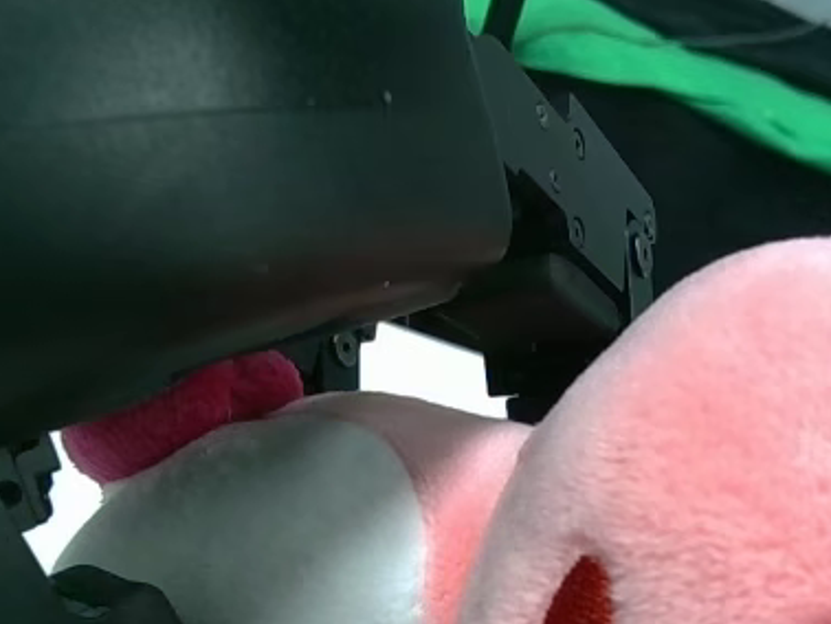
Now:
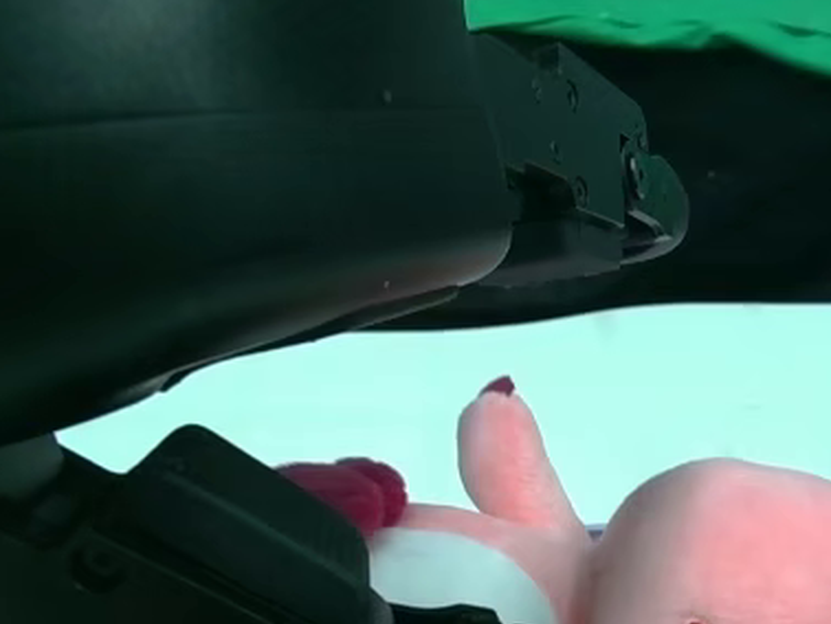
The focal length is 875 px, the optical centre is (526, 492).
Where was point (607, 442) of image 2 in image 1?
hidden
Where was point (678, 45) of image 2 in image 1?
[829, 168]
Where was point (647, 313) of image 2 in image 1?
hidden
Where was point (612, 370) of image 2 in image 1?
hidden
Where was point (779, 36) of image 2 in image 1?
out of view
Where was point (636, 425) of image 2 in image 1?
hidden
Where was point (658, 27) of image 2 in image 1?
[815, 143]
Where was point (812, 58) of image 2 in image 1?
out of view
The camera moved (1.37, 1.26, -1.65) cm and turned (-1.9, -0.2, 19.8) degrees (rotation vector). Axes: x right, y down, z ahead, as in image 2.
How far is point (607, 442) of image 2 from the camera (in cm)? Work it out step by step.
Match in image 1: hidden, so can't triangulate
Estimated depth ~ 38.7 cm
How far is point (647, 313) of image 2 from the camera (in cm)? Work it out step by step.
Match in image 1: hidden, so can't triangulate
Estimated depth ~ 49.3 cm
